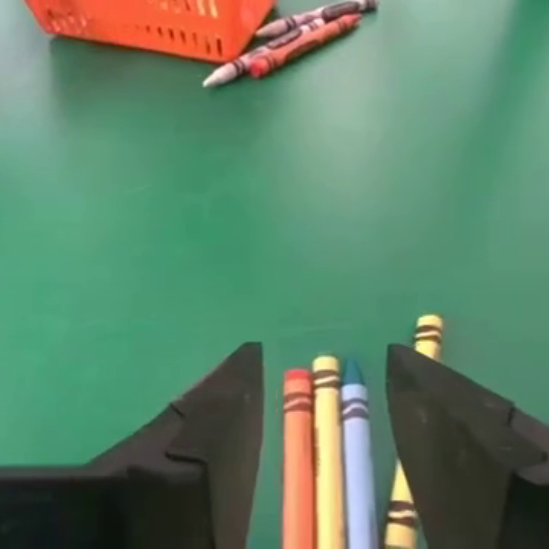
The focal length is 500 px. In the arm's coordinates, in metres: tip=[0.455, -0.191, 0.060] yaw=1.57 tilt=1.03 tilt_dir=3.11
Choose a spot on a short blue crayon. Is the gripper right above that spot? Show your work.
Short blue crayon: pixel (360, 493)
Spot straight below the gripper: (307, 448)
Gap right in the image ≈ 0.014 m
Gap up in the image ≈ -0.013 m
Image right, in the arm's axes = (cos(yaw), sin(yaw)) = (cos(1.57), sin(1.57)) = (0.001, 1.000)
Image up, in the arm's axes = (-sin(yaw), cos(yaw)) = (-1.000, 0.001)
Move = gap right × image right + gap up × image up = 0.014 × (0.001, 1.000) + (-0.013) × (-1.000, 0.001) = (0.013, 0.014) m
New position = tip + move = (0.455, -0.191) + (0.013, 0.014) = (0.468, -0.177) m
Length of the move = √(0.013² + 0.014²) = 0.019 m
Lined up (within 0.02 m)? 0.019 < 0.02, so yes
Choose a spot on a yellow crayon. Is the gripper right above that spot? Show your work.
Yellow crayon: pixel (327, 374)
Spot straight below the gripper: (307, 448)
Gap right in the image ≈ 0.007 m
Gap up in the image ≈ 0.024 m
Image right, in the arm's axes = (cos(yaw), sin(yaw)) = (cos(1.57), sin(1.57)) = (0.001, 1.000)
Image up, in the arm's axes = (-sin(yaw), cos(yaw)) = (-1.000, 0.001)
Move = gap right × image right + gap up × image up = 0.007 × (0.001, 1.000) + 0.024 × (-1.000, 0.001) = (-0.024, 0.007) m
New position = tip + move = (0.455, -0.191) + (-0.024, 0.007) = (0.431, -0.184) m
Length of the move = √((-0.024)² + 0.007²) = 0.025 m
Lined up (within 0.02 m)? 0.025 ≥ 0.02, so no
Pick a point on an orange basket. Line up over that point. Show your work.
Orange basket: pixel (202, 29)
Spot straight below the gripper: (307, 448)
Gap right in the image ≈ -0.053 m
Gap up in the image ≈ 0.219 m
Image right, in the arm's axes = (cos(yaw), sin(yaw)) = (cos(1.57), sin(1.57)) = (0.001, 1.000)
Image up, in the arm's axes = (-sin(yaw), cos(yaw)) = (-1.000, 0.001)
Move = gap right × image right + gap up × image up = -0.053 × (0.001, 1.000) + 0.219 × (-1.000, 0.001) = (-0.219, -0.053) m
New position = tip + move = (0.455, -0.191) + (-0.219, -0.053) = (0.236, -0.244) m
Length of the move = √((-0.219)² + (-0.053)²) = 0.225 m
Already lined up (within 0.02 m)? 0.225 ≥ 0.02, so no
